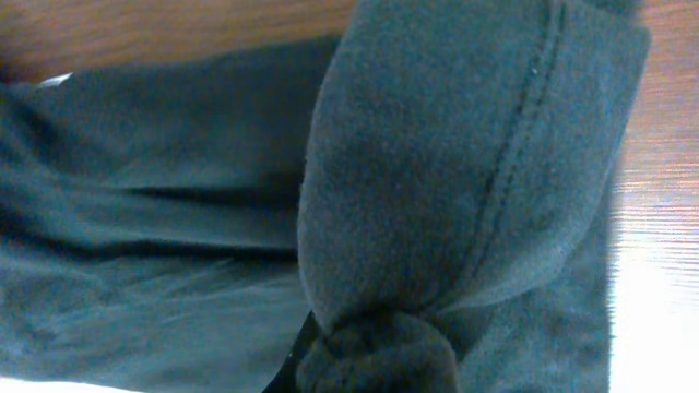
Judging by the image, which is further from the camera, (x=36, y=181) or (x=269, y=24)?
(x=36, y=181)

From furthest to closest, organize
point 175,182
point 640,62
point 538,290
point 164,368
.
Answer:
1. point 164,368
2. point 175,182
3. point 538,290
4. point 640,62

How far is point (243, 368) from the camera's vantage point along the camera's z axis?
0.736 ft

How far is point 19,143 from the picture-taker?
0.21 meters

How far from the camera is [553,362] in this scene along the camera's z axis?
0.18 meters

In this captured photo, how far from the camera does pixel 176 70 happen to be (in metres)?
0.20

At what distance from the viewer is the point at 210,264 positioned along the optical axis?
8.30 inches

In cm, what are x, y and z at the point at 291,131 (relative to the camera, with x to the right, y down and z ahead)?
(-3.0, -3.4, 19.2)

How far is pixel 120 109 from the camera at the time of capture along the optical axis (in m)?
0.20

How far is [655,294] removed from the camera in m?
0.17

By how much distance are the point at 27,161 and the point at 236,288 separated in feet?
0.50

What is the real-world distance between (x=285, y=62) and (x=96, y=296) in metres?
0.19

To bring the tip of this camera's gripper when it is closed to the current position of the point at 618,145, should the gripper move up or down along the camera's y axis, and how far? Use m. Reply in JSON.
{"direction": "up", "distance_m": 0.057}

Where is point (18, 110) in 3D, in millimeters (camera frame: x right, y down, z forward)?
(-197, -51, 211)

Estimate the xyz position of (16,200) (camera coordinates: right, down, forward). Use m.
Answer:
(-0.215, 0.003, 0.229)

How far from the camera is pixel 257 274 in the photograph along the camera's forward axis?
0.20 meters

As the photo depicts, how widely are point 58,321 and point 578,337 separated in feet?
1.05

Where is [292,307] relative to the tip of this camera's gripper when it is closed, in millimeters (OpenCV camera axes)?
(-31, 30, 111)

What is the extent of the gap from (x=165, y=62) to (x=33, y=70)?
10.4 centimetres

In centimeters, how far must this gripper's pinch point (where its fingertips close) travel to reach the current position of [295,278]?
10.9

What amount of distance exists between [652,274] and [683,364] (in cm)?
4.6

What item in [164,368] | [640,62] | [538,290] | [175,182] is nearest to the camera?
[640,62]

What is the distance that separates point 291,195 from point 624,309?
7.00 inches

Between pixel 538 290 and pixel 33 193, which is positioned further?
pixel 33 193

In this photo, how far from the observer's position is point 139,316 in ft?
0.75

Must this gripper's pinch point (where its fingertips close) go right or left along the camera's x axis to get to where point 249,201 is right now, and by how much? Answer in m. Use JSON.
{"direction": "left", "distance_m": 0.055}
